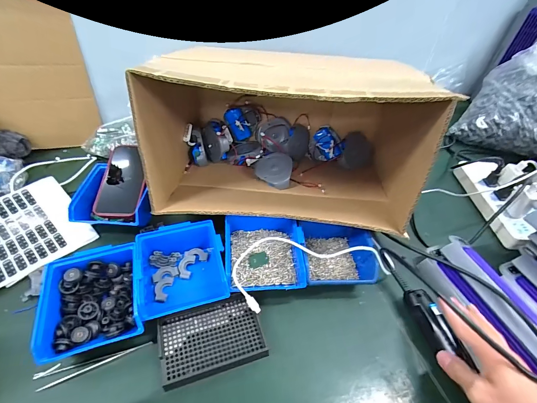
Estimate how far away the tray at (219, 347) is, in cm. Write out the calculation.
Edge pixels: (159, 356), (259, 323)
Real size ≈ 14.3 cm
Apparent size = √((259 - 159)² + (356 - 323)²) = 105 px
Focal length ≈ 290 px
Distance = focal length · real size / apparent size = 290 · 14.3 / 105 = 39.5 cm
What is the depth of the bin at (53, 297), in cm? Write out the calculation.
Edge pixels: (133, 243), (37, 364)
Real size ≈ 21.4 cm
Apparent size = √((133 - 37)² + (364 - 243)²) = 154 px
Distance = focal length · real size / apparent size = 290 · 21.4 / 154 = 40.3 cm
